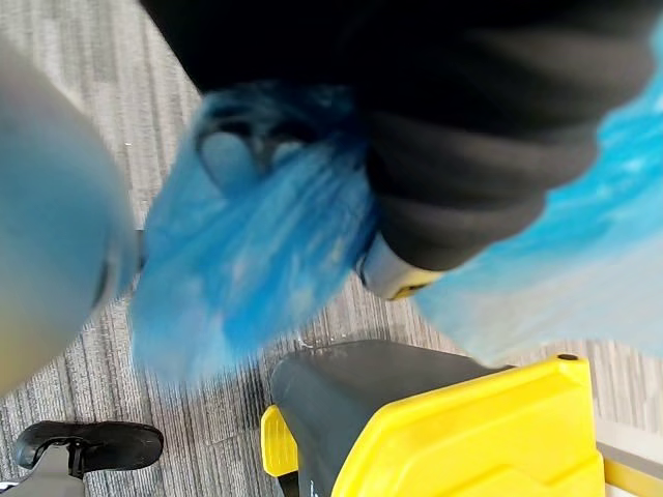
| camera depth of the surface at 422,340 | 78.0 centimeters |
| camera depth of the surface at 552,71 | 4.0 centimeters |
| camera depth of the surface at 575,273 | 9.9 centimeters |
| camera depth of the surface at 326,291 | 10.2 centimeters |
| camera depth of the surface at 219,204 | 6.7 centimeters |
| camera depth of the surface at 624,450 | 35.3 centimeters |
